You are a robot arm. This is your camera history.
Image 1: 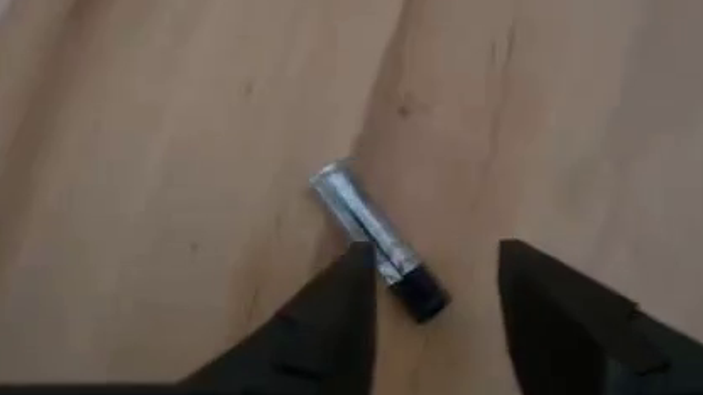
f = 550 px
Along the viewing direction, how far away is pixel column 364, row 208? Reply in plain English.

That's 13.3cm.

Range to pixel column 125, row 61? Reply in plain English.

Approximately 13.7cm.

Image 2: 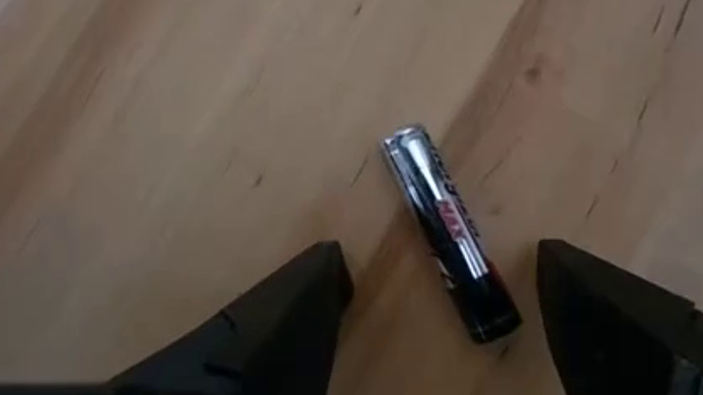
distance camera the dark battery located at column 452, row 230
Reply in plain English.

Around 10.4cm.

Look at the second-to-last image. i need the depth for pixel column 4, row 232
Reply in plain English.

Somewhere near 12.9cm.

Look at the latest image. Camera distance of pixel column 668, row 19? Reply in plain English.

Maybe 11.0cm.

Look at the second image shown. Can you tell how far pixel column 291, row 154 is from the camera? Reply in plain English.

10.9cm or so.

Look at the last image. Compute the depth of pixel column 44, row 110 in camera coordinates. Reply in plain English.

It's about 11.1cm away.

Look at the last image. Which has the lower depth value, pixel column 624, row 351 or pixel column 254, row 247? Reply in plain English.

Should be pixel column 624, row 351.

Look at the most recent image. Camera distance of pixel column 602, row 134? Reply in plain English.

It's about 10.8cm away.

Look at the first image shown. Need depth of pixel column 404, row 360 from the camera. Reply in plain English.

Close to 13.1cm.

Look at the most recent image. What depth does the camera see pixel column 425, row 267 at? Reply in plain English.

Approximately 10.7cm.

